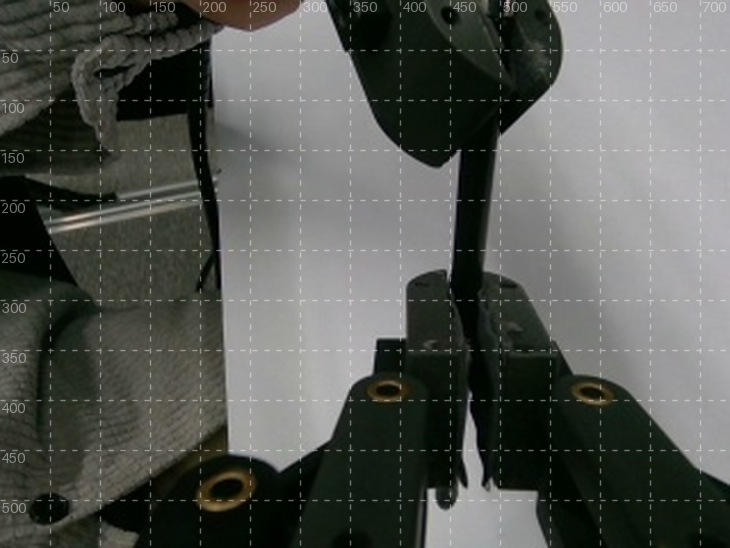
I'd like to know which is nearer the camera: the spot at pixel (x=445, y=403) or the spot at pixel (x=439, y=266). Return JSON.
{"answer": "spot at pixel (x=445, y=403)"}

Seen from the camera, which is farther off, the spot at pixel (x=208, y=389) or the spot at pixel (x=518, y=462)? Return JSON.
{"answer": "spot at pixel (x=208, y=389)"}

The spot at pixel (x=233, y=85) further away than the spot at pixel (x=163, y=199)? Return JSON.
{"answer": false}

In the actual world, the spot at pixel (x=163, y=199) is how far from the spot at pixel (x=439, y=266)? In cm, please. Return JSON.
{"answer_cm": 113.3}

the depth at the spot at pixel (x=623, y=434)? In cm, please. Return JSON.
{"answer_cm": 5.8}

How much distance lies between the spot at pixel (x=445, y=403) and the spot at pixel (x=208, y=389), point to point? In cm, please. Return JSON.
{"answer_cm": 26.3}

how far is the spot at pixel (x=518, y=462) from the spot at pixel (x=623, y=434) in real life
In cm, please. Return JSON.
{"answer_cm": 2.1}

